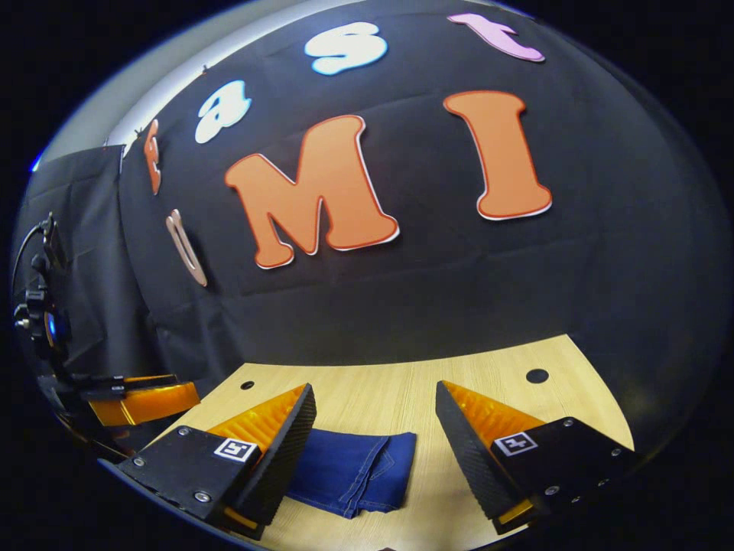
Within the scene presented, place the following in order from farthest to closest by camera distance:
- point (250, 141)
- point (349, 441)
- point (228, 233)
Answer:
1. point (228, 233)
2. point (250, 141)
3. point (349, 441)

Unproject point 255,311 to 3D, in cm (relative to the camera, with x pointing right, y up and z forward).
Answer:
(-32.8, -12.0, 65.8)

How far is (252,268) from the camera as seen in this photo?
23.14 inches

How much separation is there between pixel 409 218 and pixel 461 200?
10.6cm

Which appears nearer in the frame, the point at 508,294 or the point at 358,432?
the point at 358,432

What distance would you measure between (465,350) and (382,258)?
339 mm

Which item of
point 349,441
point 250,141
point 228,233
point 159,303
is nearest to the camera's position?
point 349,441

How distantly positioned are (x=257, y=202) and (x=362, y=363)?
21.81 inches

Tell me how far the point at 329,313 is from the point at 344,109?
52.5 centimetres

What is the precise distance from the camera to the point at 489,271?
0.449 meters

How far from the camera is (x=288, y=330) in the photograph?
0.655 meters

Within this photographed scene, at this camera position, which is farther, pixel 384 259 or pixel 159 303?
pixel 159 303

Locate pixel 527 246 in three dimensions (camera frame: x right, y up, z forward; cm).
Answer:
(31.8, 6.9, 40.6)

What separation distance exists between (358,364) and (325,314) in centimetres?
20.4

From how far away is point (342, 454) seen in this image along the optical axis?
0.311 metres

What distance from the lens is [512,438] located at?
0.062 meters

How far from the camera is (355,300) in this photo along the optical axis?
555mm

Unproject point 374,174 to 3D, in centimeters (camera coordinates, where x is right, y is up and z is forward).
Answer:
(1.3, 21.3, 41.9)

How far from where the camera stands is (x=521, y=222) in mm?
390

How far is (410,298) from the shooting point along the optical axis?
518 mm

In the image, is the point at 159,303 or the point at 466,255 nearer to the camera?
the point at 466,255

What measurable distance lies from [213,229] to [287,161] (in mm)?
312

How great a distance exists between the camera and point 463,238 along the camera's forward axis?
433 mm
